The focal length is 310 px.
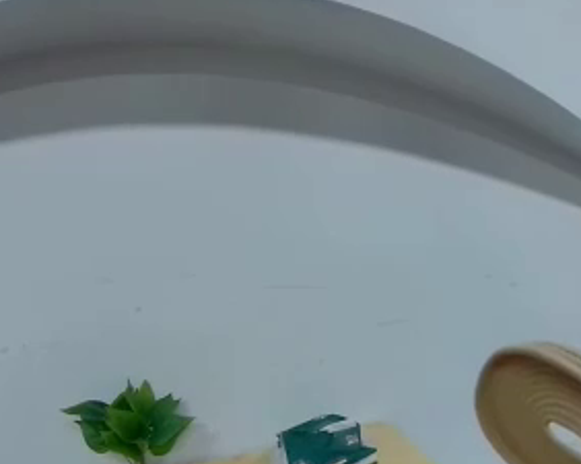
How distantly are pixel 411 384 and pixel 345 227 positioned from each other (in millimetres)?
375

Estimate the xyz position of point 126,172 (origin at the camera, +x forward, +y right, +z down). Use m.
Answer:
(0.554, -0.276, -0.109)

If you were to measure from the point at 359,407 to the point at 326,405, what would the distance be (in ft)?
0.248

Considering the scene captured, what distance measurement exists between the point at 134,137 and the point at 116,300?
270mm

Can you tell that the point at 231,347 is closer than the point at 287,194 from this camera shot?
Yes

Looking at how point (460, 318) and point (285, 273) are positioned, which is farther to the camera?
point (460, 318)

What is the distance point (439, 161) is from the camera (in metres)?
0.669

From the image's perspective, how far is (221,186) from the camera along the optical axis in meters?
0.578

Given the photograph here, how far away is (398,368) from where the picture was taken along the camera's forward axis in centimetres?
59.1

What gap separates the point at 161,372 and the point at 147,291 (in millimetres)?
138

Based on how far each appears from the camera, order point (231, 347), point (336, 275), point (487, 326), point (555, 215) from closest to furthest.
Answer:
point (231, 347)
point (336, 275)
point (487, 326)
point (555, 215)

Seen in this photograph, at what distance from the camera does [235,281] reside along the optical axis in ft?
1.838

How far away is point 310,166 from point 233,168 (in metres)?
0.136

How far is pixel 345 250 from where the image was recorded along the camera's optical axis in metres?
0.603

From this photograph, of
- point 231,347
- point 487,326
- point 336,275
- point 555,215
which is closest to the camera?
point 231,347

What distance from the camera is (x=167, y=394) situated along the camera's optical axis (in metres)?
0.514

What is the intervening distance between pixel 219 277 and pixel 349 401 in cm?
35.1

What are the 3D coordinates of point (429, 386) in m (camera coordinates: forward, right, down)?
(0.598, 0.308, 0.347)

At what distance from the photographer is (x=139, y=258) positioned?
539 mm

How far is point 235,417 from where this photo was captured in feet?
1.721

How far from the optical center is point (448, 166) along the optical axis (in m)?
0.673

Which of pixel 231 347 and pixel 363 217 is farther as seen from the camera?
pixel 363 217

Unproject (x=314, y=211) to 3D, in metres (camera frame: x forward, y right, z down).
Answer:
(0.601, 0.043, -0.039)
